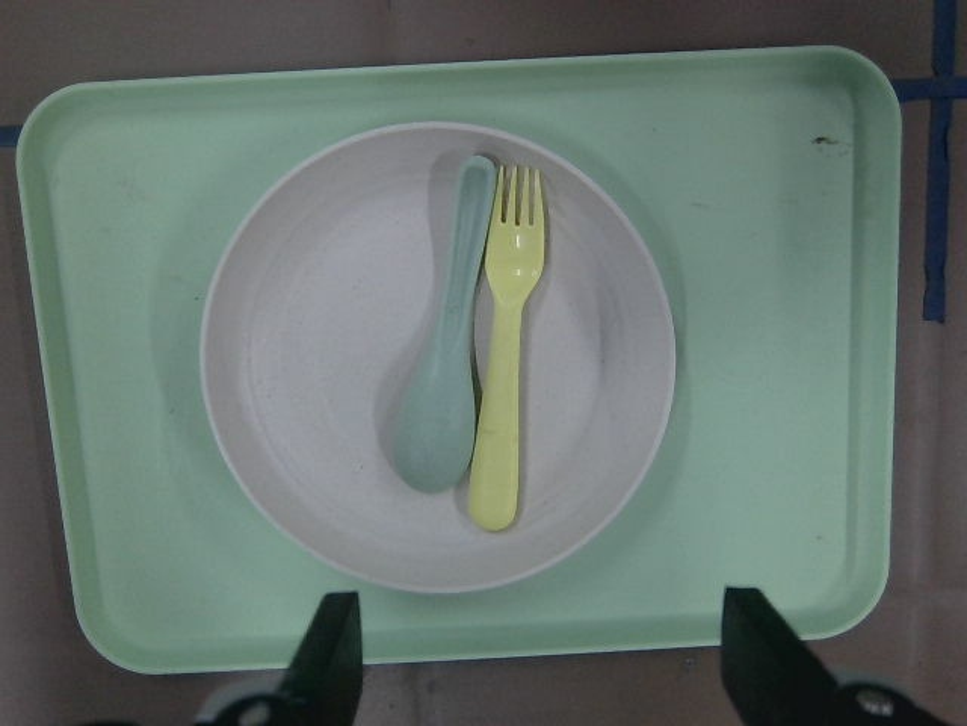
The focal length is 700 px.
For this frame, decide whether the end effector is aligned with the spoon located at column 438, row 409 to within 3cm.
no
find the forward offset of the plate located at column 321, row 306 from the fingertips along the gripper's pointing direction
approx. 15.6cm
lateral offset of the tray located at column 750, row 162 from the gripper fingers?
right by 10.4cm
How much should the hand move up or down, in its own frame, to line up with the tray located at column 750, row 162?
up by 13.1cm
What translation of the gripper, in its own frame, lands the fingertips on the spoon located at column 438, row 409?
left by 3.4cm, then up by 2.3cm, then forward by 15.2cm
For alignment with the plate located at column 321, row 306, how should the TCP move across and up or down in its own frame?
left by 8.6cm, then up by 6.8cm
